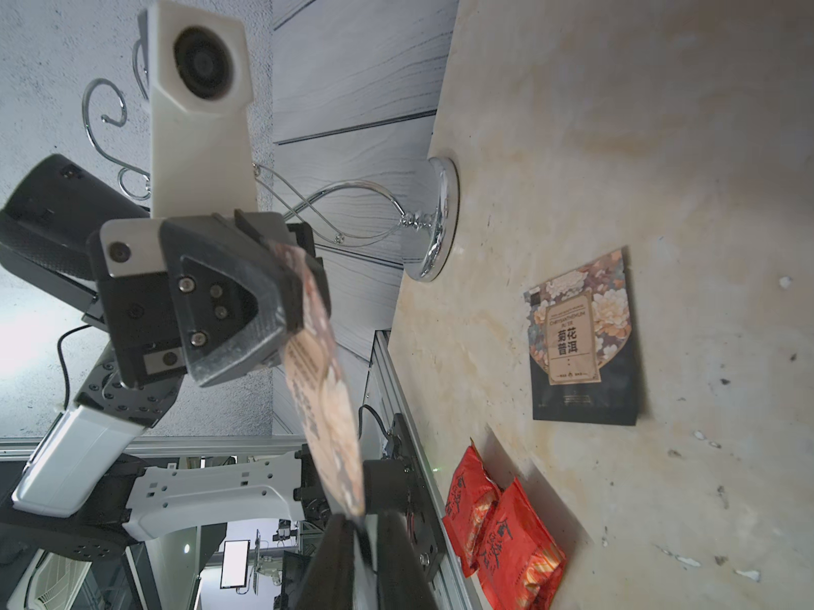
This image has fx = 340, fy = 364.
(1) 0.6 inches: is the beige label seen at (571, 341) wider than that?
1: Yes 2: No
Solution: 1
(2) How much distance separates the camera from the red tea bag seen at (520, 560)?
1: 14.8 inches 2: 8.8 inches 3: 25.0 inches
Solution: 2
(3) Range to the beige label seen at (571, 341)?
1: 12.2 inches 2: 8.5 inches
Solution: 2
